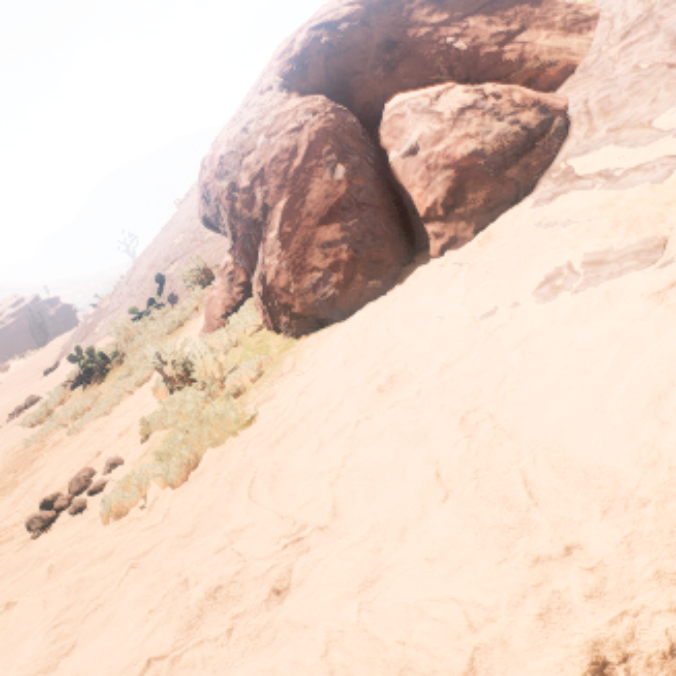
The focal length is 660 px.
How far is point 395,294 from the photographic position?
4646 millimetres

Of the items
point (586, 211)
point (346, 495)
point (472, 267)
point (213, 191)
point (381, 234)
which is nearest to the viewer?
point (346, 495)

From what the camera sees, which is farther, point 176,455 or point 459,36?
point 459,36

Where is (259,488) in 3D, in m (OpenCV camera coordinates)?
(-0.40, 0.71, 3.21)

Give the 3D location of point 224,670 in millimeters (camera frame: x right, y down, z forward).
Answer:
(-376, 1047, 2146)

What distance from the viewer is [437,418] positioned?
9.69 feet

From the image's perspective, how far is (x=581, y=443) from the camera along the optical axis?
7.88ft

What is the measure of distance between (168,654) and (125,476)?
1863 mm

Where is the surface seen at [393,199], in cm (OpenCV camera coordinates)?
(39, -108, 516)

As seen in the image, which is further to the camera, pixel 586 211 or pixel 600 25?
pixel 600 25

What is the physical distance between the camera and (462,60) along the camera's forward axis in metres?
5.60

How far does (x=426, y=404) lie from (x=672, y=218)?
146 cm

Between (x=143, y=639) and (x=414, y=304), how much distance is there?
8.39ft

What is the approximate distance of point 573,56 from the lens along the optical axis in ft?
18.1

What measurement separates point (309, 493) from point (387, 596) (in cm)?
81

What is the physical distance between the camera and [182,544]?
3069mm

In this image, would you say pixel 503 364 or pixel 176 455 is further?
pixel 176 455

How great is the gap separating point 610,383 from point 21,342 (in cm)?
5386

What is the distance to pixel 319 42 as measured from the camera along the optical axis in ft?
18.8

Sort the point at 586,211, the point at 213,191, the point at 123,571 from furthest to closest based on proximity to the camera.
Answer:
1. the point at 213,191
2. the point at 586,211
3. the point at 123,571

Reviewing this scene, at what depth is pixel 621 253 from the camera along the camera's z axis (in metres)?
3.39

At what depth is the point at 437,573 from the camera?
2142mm

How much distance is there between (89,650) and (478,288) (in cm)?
267
